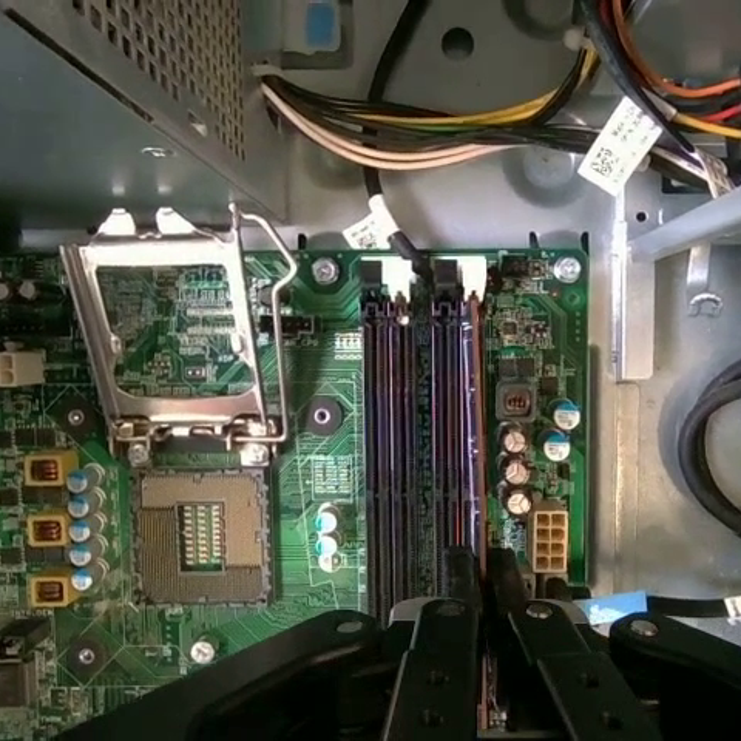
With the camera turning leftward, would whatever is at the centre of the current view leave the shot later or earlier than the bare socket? earlier
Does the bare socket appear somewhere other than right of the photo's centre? yes
